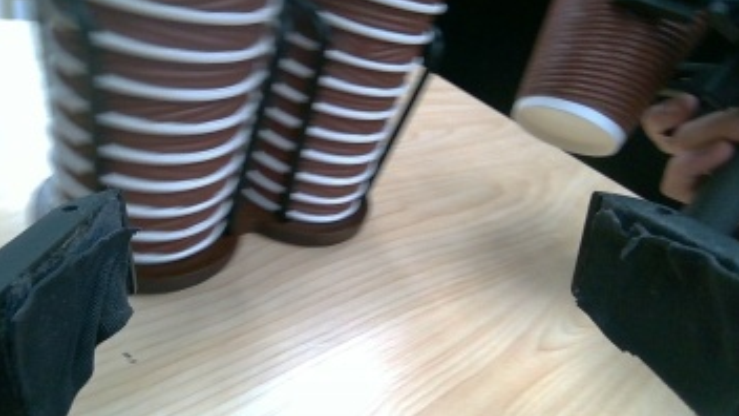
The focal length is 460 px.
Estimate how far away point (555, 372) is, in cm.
24.4
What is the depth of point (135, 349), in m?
0.188
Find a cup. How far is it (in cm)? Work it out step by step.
Pixel: (611, 51)
Endpoints: (555, 0), (675, 65)
Apparent span = sqrt((675 - 555)^2 + (65 - 0)^2) = 136 px
Actual span: about 7.3 cm
Distance = focal length * actual span / apparent span = 460 * 7.3 / 136 = 24.7 cm
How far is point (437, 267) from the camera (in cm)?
29.1
